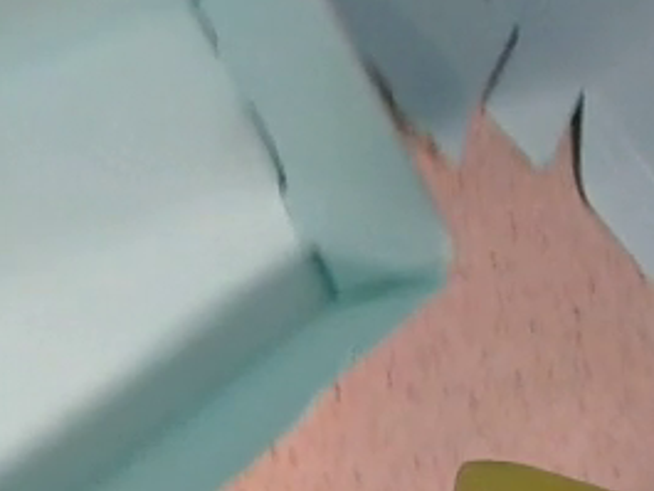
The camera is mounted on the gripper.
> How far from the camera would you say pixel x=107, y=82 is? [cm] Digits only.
24.8
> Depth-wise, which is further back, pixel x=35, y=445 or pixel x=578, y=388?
pixel x=578, y=388
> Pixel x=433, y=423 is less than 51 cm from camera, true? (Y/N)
Y
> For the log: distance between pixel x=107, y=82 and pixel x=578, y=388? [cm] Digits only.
20.8
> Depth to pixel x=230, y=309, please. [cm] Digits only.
26.2
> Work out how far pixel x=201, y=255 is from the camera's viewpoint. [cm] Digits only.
25.9
